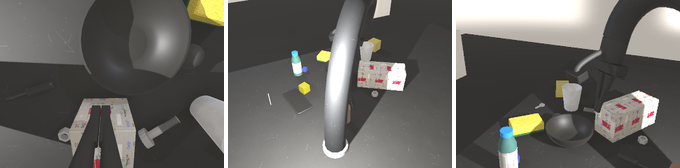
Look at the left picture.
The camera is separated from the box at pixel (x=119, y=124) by 16.6 centimeters.
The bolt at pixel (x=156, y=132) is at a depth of 24.3 centimeters.
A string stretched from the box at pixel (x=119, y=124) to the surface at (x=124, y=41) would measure 13.4 centimeters.
